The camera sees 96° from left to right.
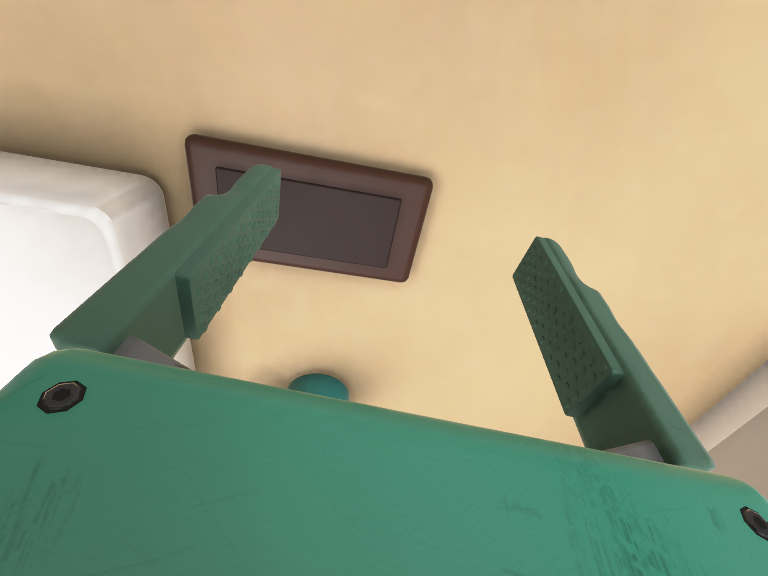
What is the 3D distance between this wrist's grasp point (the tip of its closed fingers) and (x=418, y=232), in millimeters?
106

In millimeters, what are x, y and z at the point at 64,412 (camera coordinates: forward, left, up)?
(39, 36, -14)

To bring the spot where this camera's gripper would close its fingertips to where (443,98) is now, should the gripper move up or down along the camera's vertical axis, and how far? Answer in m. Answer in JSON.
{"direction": "up", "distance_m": 0.090}

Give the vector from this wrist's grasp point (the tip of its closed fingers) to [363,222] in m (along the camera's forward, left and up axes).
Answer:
(0.094, 0.023, 0.020)

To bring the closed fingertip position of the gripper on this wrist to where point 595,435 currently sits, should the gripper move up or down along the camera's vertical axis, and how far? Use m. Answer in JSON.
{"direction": "down", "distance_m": 0.065}

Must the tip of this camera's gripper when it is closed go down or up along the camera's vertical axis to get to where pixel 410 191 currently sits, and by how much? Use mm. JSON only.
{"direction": "up", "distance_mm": 39}

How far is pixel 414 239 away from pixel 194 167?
15.1 cm

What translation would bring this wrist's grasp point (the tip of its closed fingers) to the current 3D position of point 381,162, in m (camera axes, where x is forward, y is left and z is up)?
(0.087, 0.011, 0.059)

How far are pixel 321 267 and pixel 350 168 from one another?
7.8 cm

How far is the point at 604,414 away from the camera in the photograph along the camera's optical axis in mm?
92

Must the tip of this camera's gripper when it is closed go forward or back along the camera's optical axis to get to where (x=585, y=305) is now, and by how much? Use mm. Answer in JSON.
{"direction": "back", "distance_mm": 35}

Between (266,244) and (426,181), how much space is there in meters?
0.12

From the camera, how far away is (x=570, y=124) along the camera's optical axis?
0.717 feet

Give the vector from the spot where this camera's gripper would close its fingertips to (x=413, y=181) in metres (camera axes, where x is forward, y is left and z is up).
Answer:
(0.082, -0.010, 0.045)

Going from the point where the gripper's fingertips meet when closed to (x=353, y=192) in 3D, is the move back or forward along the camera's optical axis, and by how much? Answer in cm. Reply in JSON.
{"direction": "forward", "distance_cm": 8.2}

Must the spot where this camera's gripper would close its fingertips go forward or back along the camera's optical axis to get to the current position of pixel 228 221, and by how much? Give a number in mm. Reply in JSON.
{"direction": "back", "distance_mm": 46}

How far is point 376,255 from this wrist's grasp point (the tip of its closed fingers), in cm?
11.0

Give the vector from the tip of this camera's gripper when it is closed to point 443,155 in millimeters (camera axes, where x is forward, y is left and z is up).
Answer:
(85, -30, 62)

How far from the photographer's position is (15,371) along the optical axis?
0.33 m

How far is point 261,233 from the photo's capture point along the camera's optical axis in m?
0.12
